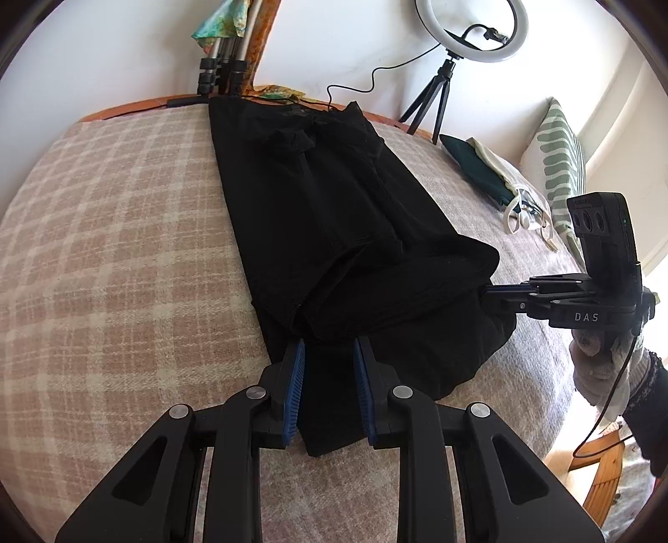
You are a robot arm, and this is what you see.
Operator: Could you tell me how far apart point [304, 408] and point [332, 305] really are? Measure in m.
Robot: Roughly 0.061 m in a straight line.
Operator: How far is point [304, 408] from me, looking through this camera? Measure in m.
Robot: 0.116 m.
Operator: Find the distance between point [121, 264] and the camera. Measure in m.
Robot: 0.127 m from the camera.
Operator: please estimate depth for point [213, 333]
Measure in m.
Robot: Around 0.126 m.
Operator: Depth estimate for point [139, 282], please. Measure in m.
Robot: It's about 0.125 m away.
Operator: Give the depth of point [332, 305] relative to the camera. Measure in m.
Robot: Estimated at 0.148 m.
Operator: How far into the scene is point [309, 335], counting from the camera? Measure in m.
Robot: Looks like 0.134 m.
Operator: Please tell me the depth of point [130, 379] as seen from the camera. Measure in m.
Robot: About 0.095 m from the camera.
